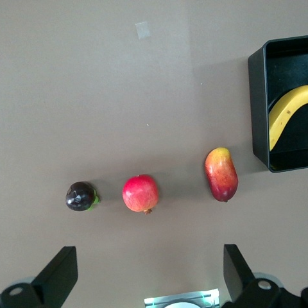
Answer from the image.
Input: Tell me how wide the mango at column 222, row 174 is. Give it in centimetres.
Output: Best guess: 6.3 centimetres.
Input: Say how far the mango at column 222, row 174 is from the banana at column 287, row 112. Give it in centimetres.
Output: I get 18.8 centimetres.
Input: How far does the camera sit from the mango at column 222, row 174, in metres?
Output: Looks like 0.523 metres.
